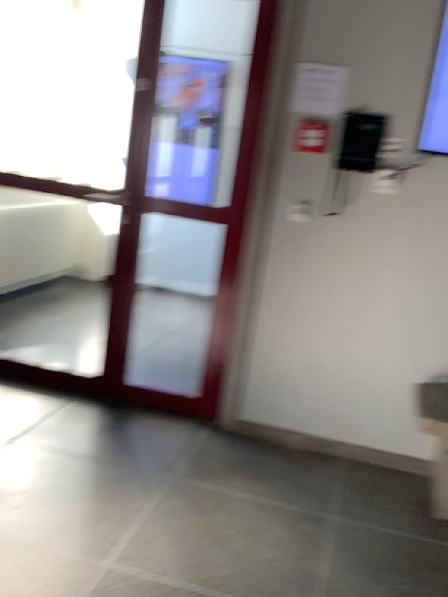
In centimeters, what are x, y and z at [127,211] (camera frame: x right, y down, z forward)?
(-48, -43, 349)

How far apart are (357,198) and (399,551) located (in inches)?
60.7

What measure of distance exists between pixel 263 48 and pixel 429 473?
6.91 feet

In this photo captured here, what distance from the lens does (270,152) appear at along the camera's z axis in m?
3.26

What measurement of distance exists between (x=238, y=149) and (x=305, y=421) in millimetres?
1371

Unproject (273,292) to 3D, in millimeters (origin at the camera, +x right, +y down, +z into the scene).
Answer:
(241, -31, 3370)

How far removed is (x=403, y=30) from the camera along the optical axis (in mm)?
3030

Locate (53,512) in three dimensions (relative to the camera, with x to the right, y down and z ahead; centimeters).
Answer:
(-62, 78, 255)

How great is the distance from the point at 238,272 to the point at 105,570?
158 cm

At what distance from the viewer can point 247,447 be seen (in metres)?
3.39

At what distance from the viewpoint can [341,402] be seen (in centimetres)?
338

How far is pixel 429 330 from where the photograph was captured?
3221 mm

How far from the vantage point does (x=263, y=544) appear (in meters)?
2.54

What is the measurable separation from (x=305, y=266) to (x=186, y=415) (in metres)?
1.02

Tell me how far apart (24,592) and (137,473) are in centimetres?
89

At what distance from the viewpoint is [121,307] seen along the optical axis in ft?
11.9

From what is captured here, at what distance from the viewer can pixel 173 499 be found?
9.12 ft

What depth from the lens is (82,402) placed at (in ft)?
12.0
